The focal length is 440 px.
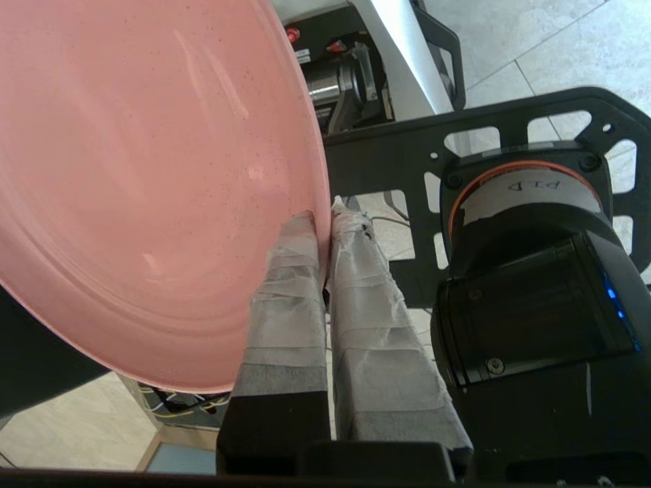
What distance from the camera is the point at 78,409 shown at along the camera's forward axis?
267.8 cm

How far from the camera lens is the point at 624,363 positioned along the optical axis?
6.90 inches

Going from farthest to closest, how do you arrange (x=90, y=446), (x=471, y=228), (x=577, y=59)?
1. (x=90, y=446)
2. (x=577, y=59)
3. (x=471, y=228)

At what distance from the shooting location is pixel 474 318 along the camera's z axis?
8.00 inches

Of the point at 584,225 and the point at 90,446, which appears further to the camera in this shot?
the point at 90,446

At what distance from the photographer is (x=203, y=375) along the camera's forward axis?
19.0 cm

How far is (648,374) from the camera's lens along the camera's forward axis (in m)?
0.17

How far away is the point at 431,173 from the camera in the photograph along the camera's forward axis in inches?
12.59

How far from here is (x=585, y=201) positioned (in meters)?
0.26

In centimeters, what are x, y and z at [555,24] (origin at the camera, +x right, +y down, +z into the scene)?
(47.5, -45.8, 94.2)

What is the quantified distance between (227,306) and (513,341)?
0.13m

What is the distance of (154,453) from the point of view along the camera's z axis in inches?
93.12

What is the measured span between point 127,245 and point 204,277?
0.147ft

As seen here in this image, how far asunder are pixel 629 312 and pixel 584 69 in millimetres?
993

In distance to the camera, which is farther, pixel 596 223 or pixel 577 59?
pixel 577 59

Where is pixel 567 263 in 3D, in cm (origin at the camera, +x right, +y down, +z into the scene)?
(10.5, 0.9, 19.8)

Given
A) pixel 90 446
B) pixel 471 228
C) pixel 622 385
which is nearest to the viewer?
pixel 622 385

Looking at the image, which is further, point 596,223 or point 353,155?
point 353,155

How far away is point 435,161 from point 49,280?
10.00 inches

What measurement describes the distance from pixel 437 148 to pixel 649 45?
2.967ft

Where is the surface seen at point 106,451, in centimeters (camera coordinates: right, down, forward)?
(-155.5, 147.1, 291.8)

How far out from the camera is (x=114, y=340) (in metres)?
0.20

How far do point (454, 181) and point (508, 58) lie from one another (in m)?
0.85
